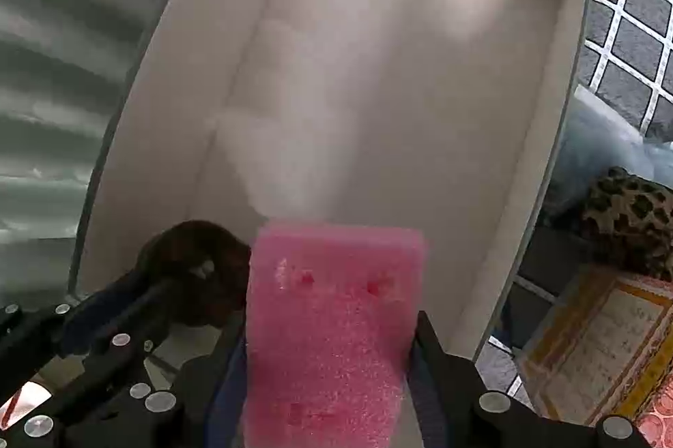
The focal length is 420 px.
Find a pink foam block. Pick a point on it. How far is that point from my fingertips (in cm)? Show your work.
Where the fingertips would meet: pixel (331, 329), depth: about 12.9 cm
Pink foam block: pixel (332, 294), depth: about 10.2 cm
Ahead = object depth - fingertip depth = 10.2 - 12.9 = -2.7 cm
Right of the fingertips: about 0.0 cm
Down from the fingertips: about -1.7 cm
Straight-line distance = sqrt(ahead^2 + right^2 + down^2) = sqrt((-2.7)^2 + 0.0^2 + (-1.7)^2) = 3.2 cm
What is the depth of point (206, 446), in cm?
7.0
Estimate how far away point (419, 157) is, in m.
0.25
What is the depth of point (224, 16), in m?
0.24
